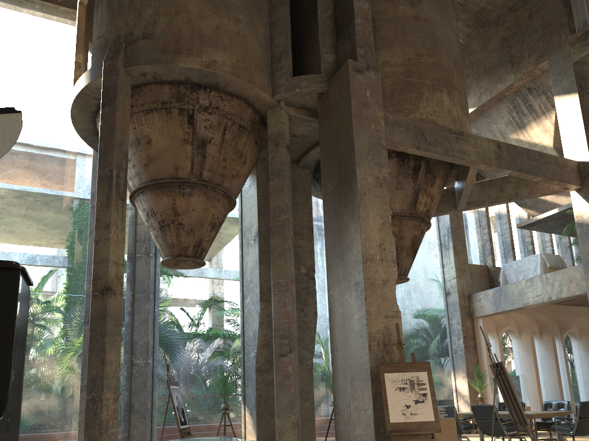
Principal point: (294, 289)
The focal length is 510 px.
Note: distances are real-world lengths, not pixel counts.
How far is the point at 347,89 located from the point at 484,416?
6.32m

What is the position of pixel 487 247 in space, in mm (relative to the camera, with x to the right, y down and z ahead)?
(6162, -1329, 16141)

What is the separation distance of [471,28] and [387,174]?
31.7ft

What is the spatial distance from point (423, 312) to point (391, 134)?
45.7 metres

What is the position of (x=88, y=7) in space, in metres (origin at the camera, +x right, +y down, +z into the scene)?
(-4.18, -5.72, 10.26)

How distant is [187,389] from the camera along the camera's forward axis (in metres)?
42.3

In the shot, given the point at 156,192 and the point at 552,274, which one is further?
the point at 552,274

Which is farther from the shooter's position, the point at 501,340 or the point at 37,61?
the point at 37,61

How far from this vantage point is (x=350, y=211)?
7856mm

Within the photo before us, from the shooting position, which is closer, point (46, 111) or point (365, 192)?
point (365, 192)

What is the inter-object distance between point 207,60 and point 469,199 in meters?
7.60

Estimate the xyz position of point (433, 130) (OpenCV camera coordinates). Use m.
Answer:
(2.76, -3.13, 9.98)

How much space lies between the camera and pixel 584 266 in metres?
11.6

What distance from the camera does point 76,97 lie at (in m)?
8.73

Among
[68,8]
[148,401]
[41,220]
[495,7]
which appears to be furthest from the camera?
[41,220]

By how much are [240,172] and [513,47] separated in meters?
9.36

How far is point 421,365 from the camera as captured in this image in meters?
6.87

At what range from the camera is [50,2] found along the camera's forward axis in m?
12.7

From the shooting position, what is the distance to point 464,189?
38.1ft

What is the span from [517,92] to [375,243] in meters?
9.55

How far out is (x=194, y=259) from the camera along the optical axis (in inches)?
361

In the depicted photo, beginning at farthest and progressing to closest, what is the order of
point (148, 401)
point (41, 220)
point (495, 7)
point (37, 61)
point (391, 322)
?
1. point (41, 220)
2. point (37, 61)
3. point (495, 7)
4. point (148, 401)
5. point (391, 322)

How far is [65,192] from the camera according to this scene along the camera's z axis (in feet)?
143
